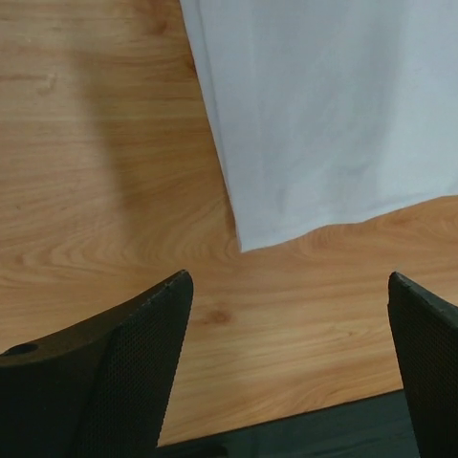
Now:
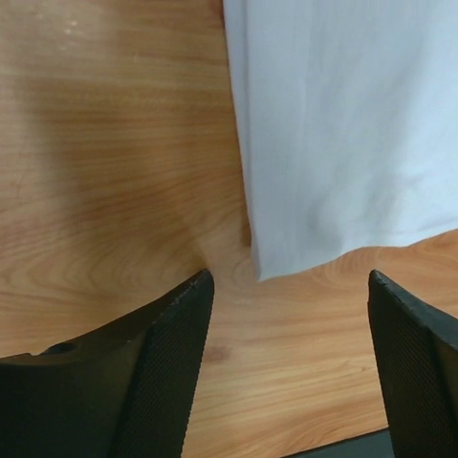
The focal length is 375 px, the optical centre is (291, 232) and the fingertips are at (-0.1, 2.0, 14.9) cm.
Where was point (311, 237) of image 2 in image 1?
[281, 219]
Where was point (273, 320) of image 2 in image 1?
[263, 288]
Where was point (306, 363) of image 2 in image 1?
[298, 327]
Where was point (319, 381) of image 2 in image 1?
[313, 343]
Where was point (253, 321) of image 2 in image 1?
[247, 288]
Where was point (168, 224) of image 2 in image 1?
[174, 213]
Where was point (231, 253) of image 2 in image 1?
[222, 234]
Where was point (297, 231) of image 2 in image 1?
[269, 214]
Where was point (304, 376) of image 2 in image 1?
[299, 338]
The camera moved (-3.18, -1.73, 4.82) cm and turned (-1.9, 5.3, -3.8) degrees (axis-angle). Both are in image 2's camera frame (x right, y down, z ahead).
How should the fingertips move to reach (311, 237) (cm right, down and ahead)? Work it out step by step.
Match in image 1: (281, 219)
Lens distortion: small
With the camera's turn undone = (281, 219) rotated by (1.9, -5.3, 3.8) degrees = (247, 205)
Disparity in x = 247 - 311 = -64 px
Pixels from centre = 247 - 291 = -44 px
Depth = (focal length * move right - pixels from centre * move ahead) / disparity = (375 * (-3.18) - (-44) * 4.82) / (-64) = (-1192.5 - (-212.08)) / (-64) = -980.42 / (-64) = 15.3 cm
Right of the camera = (x - centre x) * depth / focal length = (311 - 291) * 15.3 / 375 = 0.8 cm
Down from the camera = (y - centre y) * depth / focal length = (237 - 232) * 15.3 / 375 = 0.2 cm
Offset = (right, down, depth) - fingertips = (0.8, 0.2, 15.3) - (-0.1, 2.0, 14.9) = (0.9, -1.8, 0.4) cm
Would the fingertips close on that exact spot? no
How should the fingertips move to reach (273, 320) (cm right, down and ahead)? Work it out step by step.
Match in image 1: (263, 288)
Lens distortion: small
With the camera's turn undone = (263, 288) rotated by (1.9, -5.3, 3.8) degrees = (225, 273)
Disparity in x = 225 - 273 = -48 px
Pixels from centre = 225 - 291 = -66 px
Depth = (focal length * move right - pixels from centre * move ahead) / disparity = (375 * (-3.18) - (-66) * 4.82) / (-48) = (-1192.5 - (-318.12)) / (-48) = -874.38 / (-48) = 18.2 cm
Right of the camera = (x - centre x) * depth / focal length = (273 - 291) * 18.2 / 375 = -0.9 cm
Down from the camera = (y - centre y) * depth / focal length = (320 - 232) * 18.2 / 375 = 4.3 cm
Offset = (right, down, depth) - fingertips = (-0.9, 4.3, 18.2) - (-0.1, 2.0, 14.9) = (-0.8, 2.3, 3.3) cm
Would the fingertips close on that exact spot? no
